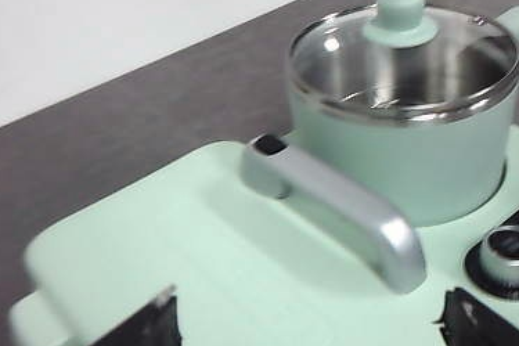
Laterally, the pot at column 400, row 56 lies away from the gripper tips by 5.9 centimeters right.
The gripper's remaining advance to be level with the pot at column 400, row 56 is 31.2 centimeters.
